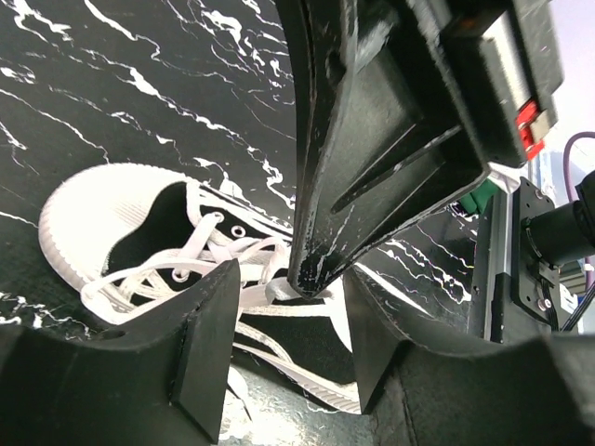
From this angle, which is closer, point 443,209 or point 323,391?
point 323,391

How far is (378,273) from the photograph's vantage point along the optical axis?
1.043 feet

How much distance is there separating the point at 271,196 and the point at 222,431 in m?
0.171

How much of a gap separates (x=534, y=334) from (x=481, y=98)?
0.371 m

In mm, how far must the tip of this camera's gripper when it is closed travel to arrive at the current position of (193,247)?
71

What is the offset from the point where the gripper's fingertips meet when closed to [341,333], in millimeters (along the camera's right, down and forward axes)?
(24, 36, 37)

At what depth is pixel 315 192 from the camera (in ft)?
0.383

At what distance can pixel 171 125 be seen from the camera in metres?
0.282

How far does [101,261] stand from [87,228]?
20 millimetres

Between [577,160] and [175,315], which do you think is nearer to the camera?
[175,315]

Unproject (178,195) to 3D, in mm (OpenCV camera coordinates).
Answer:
(-73, -19, 219)

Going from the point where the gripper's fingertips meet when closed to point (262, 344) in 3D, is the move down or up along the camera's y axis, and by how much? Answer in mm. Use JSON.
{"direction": "down", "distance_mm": 44}

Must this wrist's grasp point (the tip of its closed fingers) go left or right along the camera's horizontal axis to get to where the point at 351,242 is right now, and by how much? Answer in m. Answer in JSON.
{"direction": "right", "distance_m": 0.021}

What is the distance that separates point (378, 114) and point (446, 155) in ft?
0.106

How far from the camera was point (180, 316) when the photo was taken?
3.42 inches

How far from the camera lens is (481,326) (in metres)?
0.359

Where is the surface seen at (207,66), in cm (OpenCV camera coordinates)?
(-8.2, -14.4, 32.4)

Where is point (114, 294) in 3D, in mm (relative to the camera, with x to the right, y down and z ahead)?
(-95, 35, 186)

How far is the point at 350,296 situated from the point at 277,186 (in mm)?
188

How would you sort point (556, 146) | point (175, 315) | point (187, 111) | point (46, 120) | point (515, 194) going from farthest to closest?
1. point (556, 146)
2. point (515, 194)
3. point (187, 111)
4. point (46, 120)
5. point (175, 315)

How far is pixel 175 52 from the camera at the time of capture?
0.313 metres

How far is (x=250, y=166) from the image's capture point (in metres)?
0.301

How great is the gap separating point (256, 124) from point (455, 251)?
0.785 feet

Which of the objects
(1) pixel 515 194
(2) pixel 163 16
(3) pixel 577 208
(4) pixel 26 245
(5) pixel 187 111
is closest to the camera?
(4) pixel 26 245

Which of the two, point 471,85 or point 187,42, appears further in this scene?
point 187,42

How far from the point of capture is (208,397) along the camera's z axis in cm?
9.9

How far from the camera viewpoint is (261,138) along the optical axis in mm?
318
